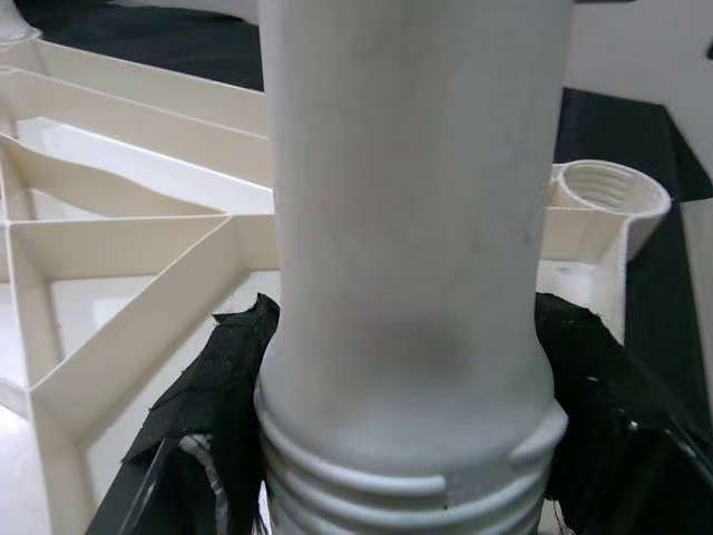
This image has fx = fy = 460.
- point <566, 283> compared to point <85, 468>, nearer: point <85, 468>
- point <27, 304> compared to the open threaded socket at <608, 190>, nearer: point <27, 304>
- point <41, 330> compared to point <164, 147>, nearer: point <41, 330>
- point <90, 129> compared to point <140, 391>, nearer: point <140, 391>
